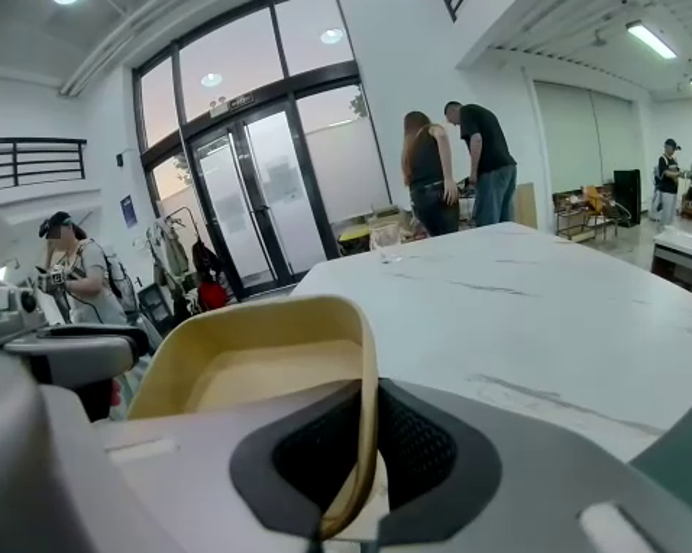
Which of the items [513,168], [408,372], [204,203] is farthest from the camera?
[204,203]

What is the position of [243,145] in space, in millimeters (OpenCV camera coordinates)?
(-1495, -1848, 2775)

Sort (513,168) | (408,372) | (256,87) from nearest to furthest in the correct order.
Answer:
(408,372), (513,168), (256,87)

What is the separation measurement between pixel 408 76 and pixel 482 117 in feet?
5.19

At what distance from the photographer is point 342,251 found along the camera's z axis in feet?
9.29

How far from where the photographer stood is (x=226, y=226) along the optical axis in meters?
3.18

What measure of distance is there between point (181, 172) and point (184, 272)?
5.097 feet

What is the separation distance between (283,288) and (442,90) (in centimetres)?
362.2

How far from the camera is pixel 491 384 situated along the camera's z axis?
0.17 m

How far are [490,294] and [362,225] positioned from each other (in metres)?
2.83

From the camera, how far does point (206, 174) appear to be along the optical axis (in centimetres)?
293.1

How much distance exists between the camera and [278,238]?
3.19 m

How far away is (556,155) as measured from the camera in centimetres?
226.1

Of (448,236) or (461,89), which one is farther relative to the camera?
(461,89)

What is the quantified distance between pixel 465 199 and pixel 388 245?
6.649 feet

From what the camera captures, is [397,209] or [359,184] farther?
[359,184]

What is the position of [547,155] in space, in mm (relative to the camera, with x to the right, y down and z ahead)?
(2955, -1853, 2210)

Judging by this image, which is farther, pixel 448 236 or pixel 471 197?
pixel 471 197

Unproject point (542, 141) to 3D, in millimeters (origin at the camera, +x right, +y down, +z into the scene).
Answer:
(2796, -2026, 2139)

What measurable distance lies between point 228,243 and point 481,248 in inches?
140.15

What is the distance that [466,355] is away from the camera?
21.7 cm

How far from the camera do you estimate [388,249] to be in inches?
23.03

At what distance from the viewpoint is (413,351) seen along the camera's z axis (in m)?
0.26
